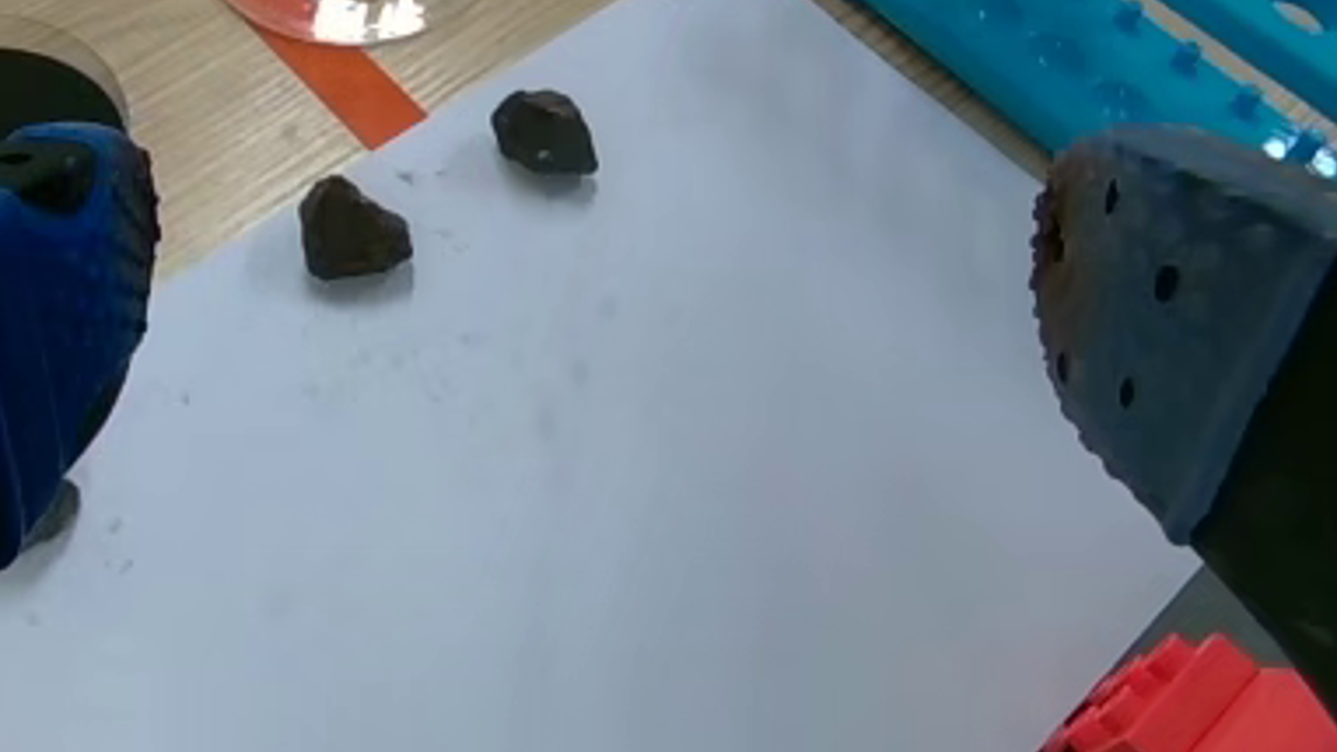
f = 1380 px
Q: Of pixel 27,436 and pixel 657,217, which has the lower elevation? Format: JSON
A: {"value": "pixel 657,217"}
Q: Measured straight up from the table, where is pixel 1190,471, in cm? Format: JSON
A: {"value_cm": 20.7}
